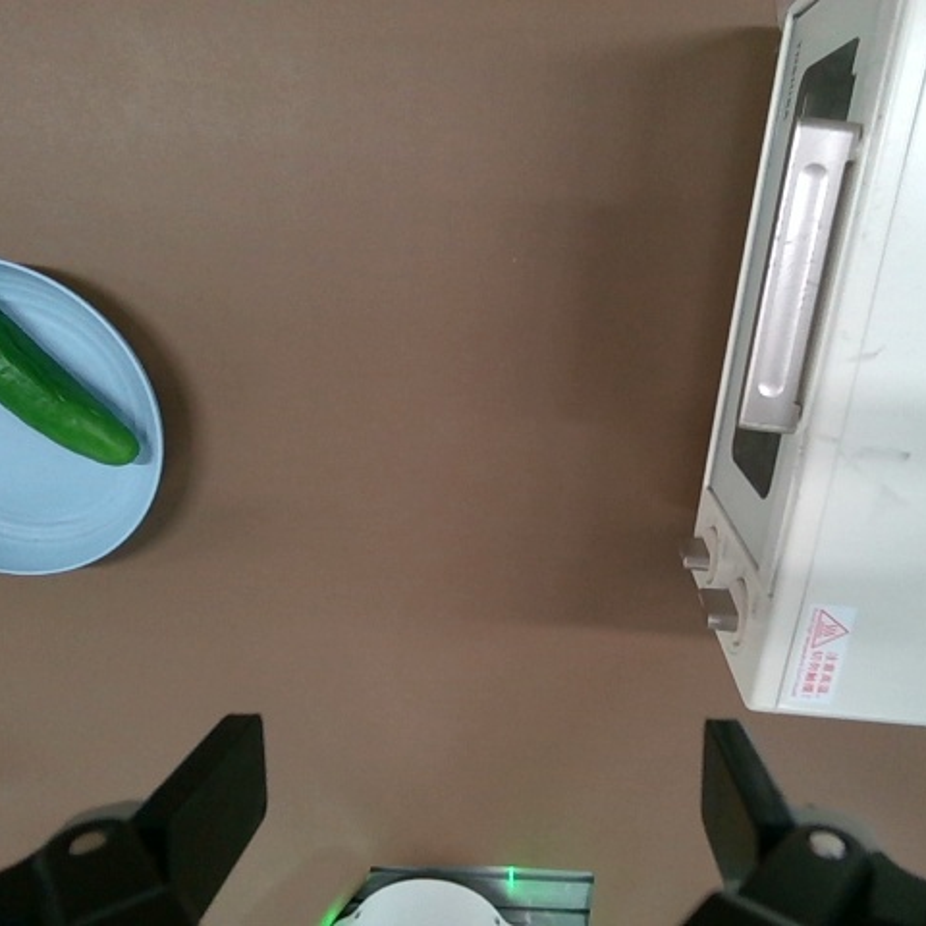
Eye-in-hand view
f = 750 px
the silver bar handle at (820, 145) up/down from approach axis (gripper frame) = 0.164 meters up
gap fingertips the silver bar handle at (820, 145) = 0.266 meters
